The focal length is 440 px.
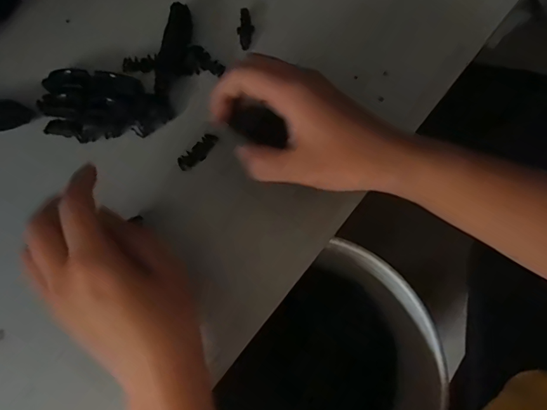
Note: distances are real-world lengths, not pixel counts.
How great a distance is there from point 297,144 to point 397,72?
147 mm

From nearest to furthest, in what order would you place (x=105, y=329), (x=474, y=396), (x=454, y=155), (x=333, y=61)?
(x=105, y=329)
(x=454, y=155)
(x=333, y=61)
(x=474, y=396)

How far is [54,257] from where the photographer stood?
0.751ft

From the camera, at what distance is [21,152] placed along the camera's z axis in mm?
328

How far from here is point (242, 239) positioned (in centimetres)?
33.6

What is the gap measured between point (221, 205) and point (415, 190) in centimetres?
14.4

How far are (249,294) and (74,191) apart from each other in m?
0.142

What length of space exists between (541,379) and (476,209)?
0.241 metres

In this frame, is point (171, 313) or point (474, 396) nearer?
point (171, 313)

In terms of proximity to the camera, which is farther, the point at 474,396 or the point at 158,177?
the point at 474,396

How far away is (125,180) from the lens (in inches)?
12.64

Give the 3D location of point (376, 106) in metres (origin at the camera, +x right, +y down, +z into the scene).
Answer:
(0.082, -0.079, 0.358)

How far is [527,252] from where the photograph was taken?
0.293m

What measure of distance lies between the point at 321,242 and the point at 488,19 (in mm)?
227

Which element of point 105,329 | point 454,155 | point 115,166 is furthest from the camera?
point 115,166

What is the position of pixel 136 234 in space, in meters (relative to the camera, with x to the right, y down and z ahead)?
(-0.081, 0.017, 0.255)

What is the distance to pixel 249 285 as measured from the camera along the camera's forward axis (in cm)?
32.4

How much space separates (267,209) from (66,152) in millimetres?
161

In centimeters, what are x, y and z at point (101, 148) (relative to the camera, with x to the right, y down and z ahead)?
(-13.1, -4.3, 32.6)

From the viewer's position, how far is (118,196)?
31.5 centimetres

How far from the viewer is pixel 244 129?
28.6 centimetres

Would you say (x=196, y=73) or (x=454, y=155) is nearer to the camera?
(x=454, y=155)

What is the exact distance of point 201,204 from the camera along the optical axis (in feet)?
1.103
